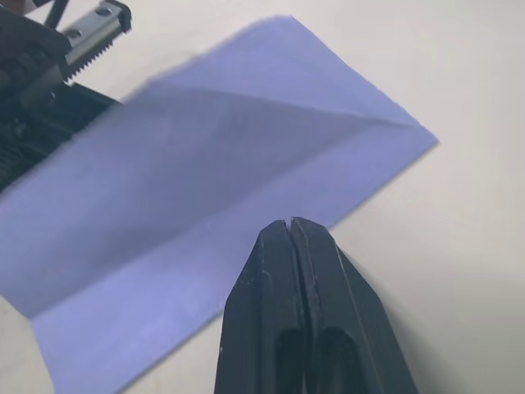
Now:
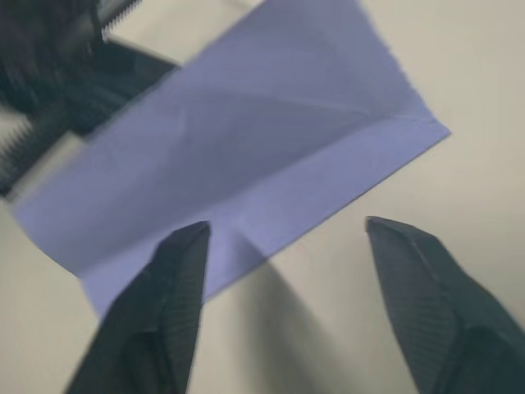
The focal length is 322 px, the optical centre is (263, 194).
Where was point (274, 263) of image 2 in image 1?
hidden
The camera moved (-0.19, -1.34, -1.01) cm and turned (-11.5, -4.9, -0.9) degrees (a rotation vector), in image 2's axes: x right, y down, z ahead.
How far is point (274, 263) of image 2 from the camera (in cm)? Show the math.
In image 1: hidden, so can't triangulate
Depth ≈ 11.0 cm
